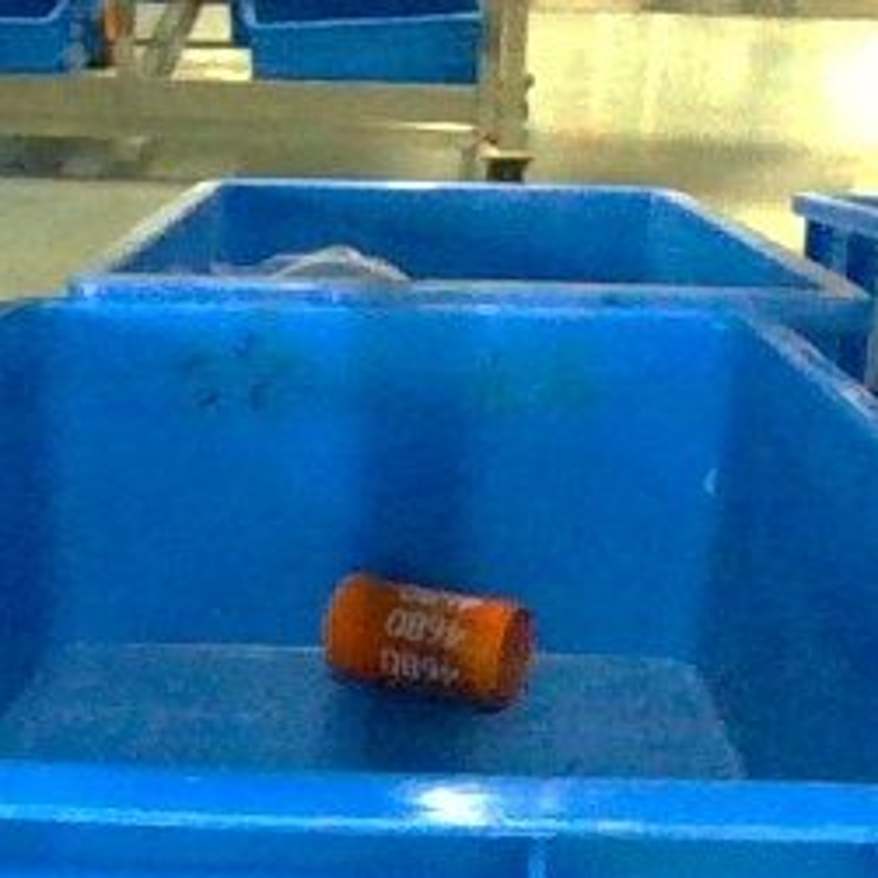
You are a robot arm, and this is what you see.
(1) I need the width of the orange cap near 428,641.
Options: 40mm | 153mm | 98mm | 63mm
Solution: 40mm
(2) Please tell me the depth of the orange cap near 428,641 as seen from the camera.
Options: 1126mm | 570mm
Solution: 570mm
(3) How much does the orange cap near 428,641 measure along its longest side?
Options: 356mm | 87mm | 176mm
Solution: 87mm
